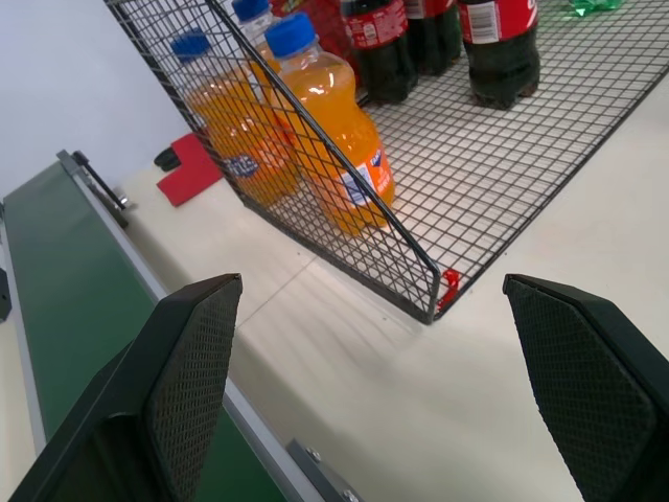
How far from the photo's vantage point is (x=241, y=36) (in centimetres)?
18.4

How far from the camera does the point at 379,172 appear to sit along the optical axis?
295 mm

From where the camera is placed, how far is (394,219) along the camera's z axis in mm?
187

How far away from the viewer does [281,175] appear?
0.39m

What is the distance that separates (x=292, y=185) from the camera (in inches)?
15.92

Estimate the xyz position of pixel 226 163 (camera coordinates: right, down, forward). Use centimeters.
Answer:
(-9.6, -7.9, 36.7)

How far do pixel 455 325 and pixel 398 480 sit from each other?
93 mm

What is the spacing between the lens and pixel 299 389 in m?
0.26

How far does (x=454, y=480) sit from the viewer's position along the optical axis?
0.20m

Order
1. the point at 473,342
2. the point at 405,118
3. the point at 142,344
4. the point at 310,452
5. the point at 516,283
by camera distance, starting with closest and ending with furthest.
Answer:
the point at 142,344 < the point at 516,283 < the point at 310,452 < the point at 473,342 < the point at 405,118

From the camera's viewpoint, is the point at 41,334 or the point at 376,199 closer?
the point at 376,199

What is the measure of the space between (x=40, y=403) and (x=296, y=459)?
16.5 cm

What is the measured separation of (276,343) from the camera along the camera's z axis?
29.2 cm

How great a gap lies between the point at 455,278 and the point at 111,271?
9.42 inches

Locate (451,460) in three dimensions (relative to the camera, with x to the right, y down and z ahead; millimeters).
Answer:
(57, 102, 202)

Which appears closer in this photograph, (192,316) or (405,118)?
(192,316)

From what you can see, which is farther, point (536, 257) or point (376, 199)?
point (536, 257)

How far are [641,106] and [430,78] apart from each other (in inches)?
8.13

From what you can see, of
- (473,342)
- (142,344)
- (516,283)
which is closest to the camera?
(142,344)

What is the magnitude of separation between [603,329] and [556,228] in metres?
0.23

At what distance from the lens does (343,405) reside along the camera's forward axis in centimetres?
24.3

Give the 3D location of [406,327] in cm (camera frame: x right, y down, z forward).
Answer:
(4.5, 4.8, 26.3)

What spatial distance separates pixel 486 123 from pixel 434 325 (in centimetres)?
21.1
